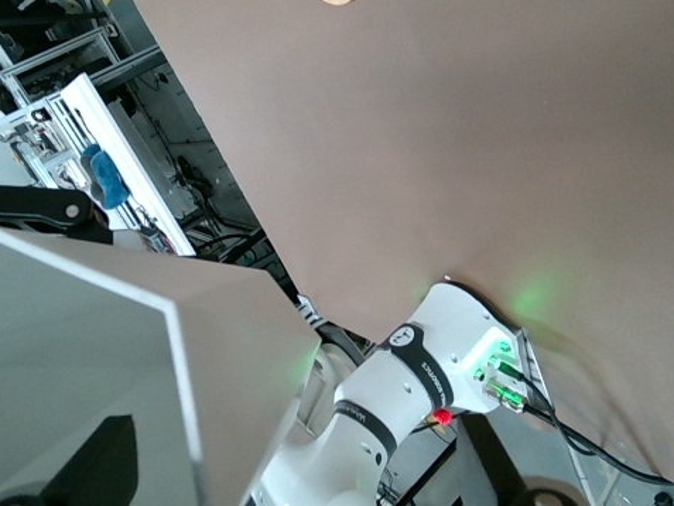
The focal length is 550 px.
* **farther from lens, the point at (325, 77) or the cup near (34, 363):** The point at (325, 77).
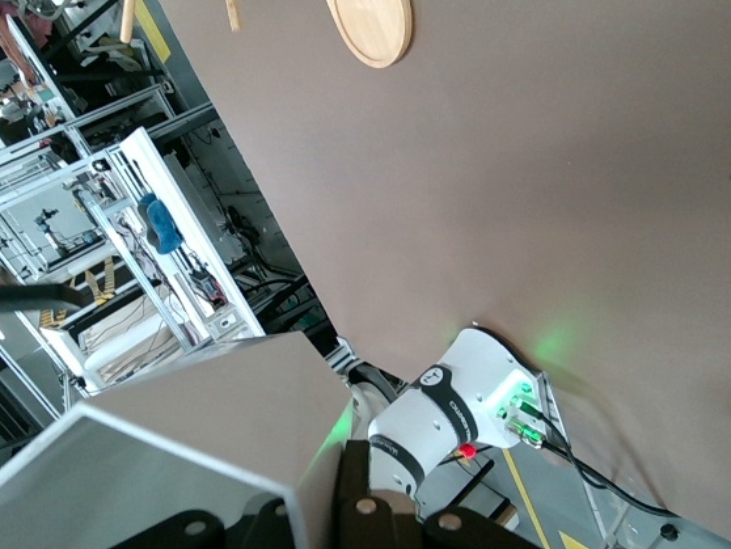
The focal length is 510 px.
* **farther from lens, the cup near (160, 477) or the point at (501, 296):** The point at (501, 296).
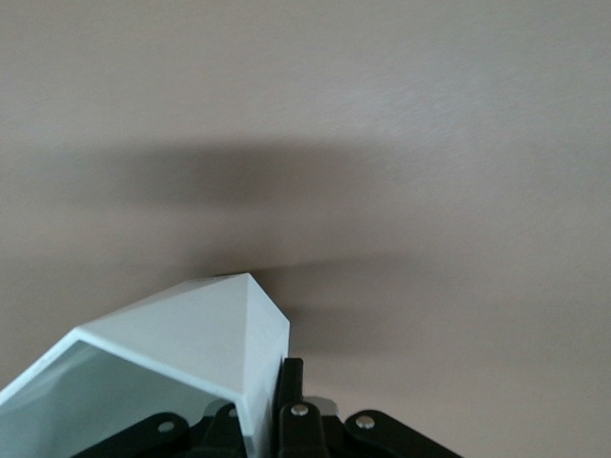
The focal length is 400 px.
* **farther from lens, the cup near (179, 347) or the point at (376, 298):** The point at (376, 298).
